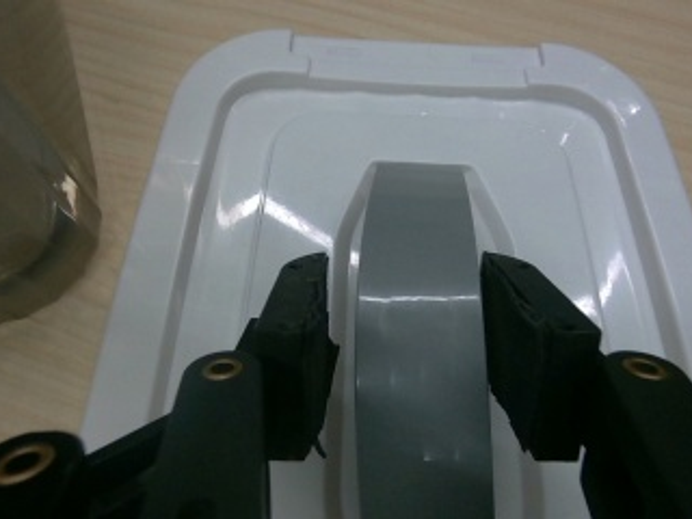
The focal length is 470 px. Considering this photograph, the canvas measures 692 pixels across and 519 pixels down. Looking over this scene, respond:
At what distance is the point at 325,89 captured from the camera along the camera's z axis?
0.17 metres

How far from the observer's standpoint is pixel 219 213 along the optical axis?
0.15 meters

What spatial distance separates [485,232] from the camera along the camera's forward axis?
14.7 cm

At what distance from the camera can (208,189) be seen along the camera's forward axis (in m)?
0.15

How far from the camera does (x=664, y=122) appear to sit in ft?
0.56

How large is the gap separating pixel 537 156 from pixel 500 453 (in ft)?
0.32

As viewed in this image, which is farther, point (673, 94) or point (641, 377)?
point (673, 94)

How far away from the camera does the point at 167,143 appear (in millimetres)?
152

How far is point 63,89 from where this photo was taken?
17.3 cm

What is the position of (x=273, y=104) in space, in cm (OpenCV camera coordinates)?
(-2.5, -5.4, 16.5)

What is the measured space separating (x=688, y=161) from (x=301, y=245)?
142mm

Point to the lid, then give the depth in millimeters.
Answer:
(232, 163), 155 millimeters

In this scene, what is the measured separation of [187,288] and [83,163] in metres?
0.07

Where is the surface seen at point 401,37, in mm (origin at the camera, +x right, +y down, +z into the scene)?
(22, -89, 188)

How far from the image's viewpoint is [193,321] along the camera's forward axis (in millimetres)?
132

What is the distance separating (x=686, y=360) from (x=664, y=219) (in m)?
0.04

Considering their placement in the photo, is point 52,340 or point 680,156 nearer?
point 52,340

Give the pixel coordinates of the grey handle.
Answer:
(414,325)
